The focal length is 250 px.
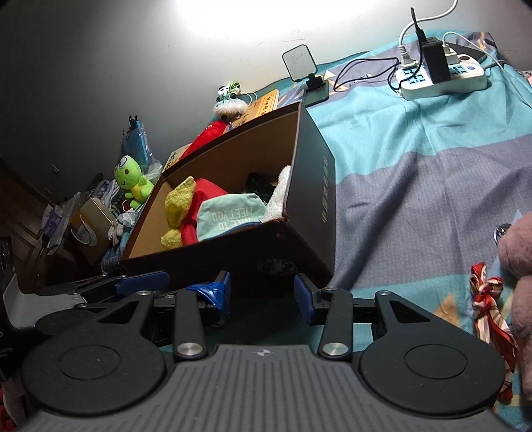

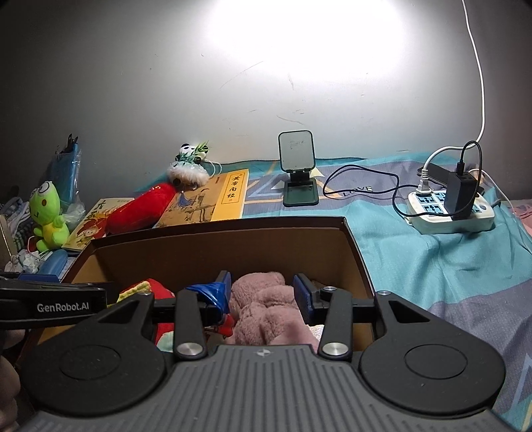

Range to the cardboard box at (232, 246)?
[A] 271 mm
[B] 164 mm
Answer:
[A] 271 mm
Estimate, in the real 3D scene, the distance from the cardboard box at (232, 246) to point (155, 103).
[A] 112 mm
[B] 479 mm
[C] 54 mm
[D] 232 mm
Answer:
[B] 479 mm
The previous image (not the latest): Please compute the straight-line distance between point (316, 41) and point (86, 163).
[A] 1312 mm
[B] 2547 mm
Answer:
[A] 1312 mm
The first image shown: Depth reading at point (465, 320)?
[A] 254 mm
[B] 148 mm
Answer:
[B] 148 mm
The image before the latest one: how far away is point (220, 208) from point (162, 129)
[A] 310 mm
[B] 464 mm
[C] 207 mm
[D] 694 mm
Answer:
[D] 694 mm
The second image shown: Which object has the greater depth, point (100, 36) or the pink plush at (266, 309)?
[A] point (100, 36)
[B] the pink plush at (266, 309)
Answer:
[A] point (100, 36)
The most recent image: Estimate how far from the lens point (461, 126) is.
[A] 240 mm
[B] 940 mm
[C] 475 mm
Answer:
[C] 475 mm
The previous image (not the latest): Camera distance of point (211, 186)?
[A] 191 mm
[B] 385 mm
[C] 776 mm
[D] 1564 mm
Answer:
[B] 385 mm
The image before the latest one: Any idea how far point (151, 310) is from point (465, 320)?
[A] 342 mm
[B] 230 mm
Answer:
[B] 230 mm
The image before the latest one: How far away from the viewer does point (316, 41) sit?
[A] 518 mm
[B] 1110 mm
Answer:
[A] 518 mm
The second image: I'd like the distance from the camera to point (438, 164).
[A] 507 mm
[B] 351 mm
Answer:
[A] 507 mm
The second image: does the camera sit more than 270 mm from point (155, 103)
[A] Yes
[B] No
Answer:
[A] Yes
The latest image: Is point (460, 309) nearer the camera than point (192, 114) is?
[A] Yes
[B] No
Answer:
[A] Yes
